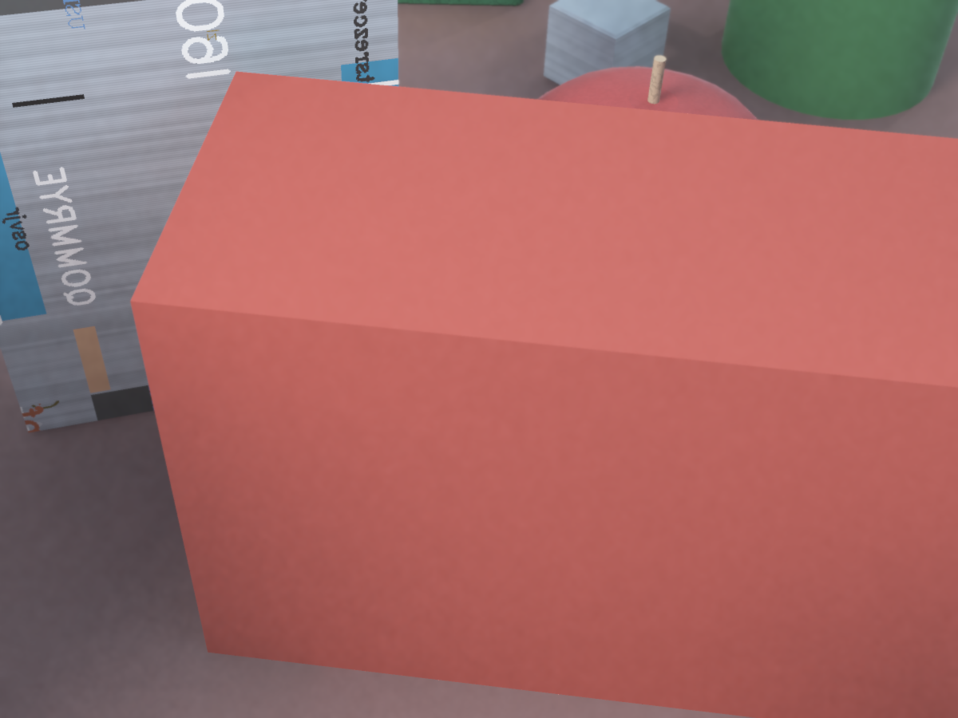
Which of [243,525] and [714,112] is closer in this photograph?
[243,525]

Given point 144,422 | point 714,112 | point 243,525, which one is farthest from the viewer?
point 144,422

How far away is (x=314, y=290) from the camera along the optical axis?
182mm

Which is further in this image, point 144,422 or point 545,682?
point 144,422

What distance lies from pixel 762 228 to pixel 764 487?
0.132 ft

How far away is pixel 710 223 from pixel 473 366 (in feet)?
0.15

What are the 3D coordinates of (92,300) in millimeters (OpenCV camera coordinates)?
(-80, -12, 261)

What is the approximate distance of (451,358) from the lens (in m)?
0.18

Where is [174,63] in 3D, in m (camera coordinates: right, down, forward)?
(-0.055, -0.054, 0.228)

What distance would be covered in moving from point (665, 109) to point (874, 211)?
74 mm

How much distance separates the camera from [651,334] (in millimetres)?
178

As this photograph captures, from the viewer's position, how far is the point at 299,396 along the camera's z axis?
0.621 ft

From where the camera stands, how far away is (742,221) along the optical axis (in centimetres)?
19.7

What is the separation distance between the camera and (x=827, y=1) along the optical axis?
1.174 ft

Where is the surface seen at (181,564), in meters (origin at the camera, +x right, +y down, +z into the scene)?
(-0.061, 0.042, 0.259)

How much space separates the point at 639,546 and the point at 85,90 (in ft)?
0.42

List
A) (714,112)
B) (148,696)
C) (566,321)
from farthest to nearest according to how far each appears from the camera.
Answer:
(714,112) → (148,696) → (566,321)

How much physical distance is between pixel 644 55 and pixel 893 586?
0.713 feet

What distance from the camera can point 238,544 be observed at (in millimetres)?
218

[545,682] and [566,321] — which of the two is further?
[545,682]

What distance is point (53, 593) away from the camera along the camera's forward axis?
253 mm

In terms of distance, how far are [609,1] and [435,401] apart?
0.23 metres

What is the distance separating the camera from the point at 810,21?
364 millimetres
